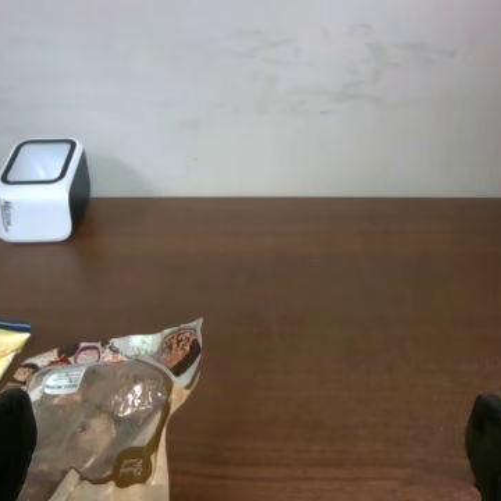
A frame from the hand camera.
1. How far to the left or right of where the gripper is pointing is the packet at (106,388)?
Left 9.1 centimetres
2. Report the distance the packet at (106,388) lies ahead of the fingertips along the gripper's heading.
~15.0 centimetres
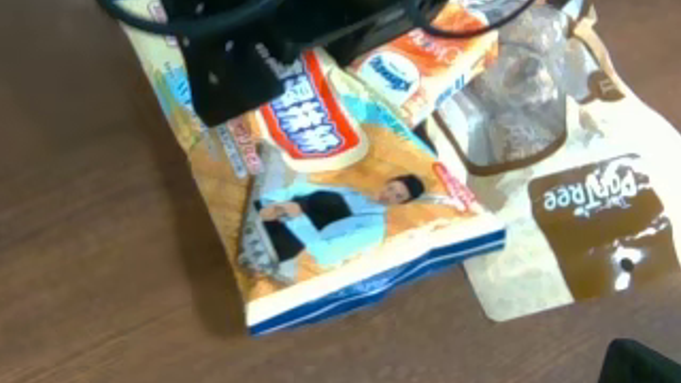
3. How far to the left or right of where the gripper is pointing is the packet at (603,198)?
Right 18.2 centimetres
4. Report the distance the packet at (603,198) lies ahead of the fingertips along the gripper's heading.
~24.4 centimetres
